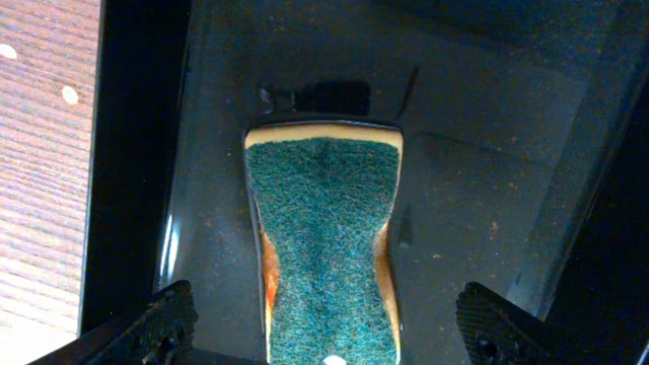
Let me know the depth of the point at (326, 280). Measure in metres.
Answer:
The camera is 0.113 metres from the point at (326, 280).
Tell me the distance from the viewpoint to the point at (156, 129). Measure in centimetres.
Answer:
Around 12.3 centimetres.
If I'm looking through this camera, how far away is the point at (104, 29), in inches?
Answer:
Its depth is about 3.4 inches.
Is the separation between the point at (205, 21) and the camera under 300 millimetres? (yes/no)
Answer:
Yes
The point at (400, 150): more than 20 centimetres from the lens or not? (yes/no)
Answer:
No
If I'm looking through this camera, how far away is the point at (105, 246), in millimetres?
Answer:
Approximately 110 millimetres.
